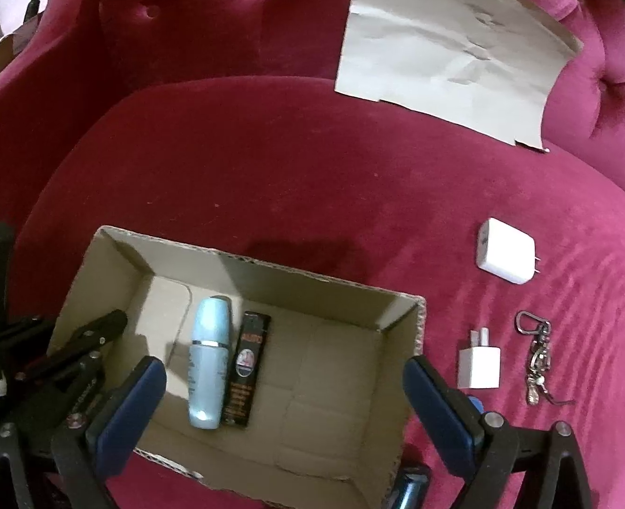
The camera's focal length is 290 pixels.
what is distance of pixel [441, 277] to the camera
21.8 cm

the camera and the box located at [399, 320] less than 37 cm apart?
yes

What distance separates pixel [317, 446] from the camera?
16.1 cm

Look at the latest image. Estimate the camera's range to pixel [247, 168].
26.5 cm

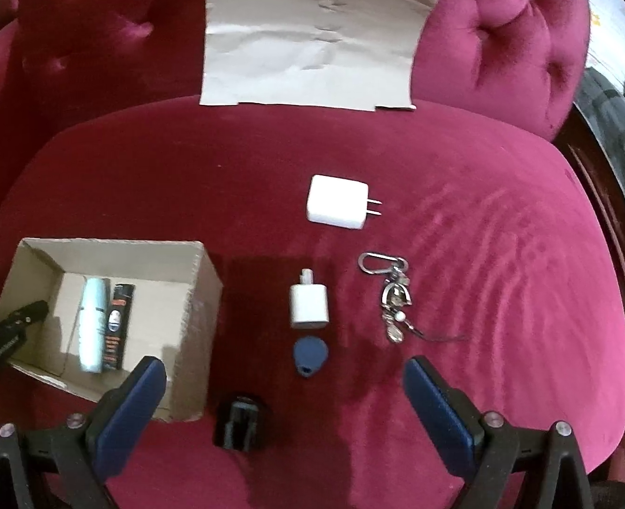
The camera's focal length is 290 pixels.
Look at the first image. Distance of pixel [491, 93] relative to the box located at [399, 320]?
35.0 cm

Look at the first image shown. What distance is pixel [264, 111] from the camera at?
30.6 cm

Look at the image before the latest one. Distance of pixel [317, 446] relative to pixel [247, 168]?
24.3 cm

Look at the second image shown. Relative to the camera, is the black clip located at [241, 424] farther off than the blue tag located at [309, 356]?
no

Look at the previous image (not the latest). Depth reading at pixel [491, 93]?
29.4 cm

